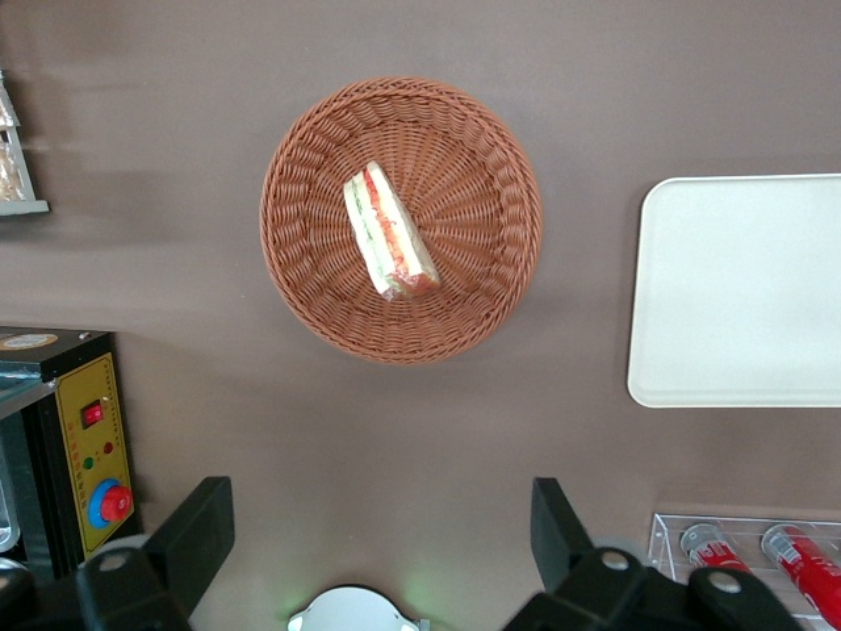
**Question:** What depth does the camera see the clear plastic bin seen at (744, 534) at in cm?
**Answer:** 64.6 centimeters.

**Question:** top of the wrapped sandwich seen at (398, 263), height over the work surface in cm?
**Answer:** 12.7 centimeters.

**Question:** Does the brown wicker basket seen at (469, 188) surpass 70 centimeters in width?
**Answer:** No.

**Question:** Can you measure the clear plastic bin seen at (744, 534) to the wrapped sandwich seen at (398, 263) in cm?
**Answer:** 56.8 centimeters.

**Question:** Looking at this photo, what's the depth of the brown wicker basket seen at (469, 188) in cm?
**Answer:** 55.2 centimeters.

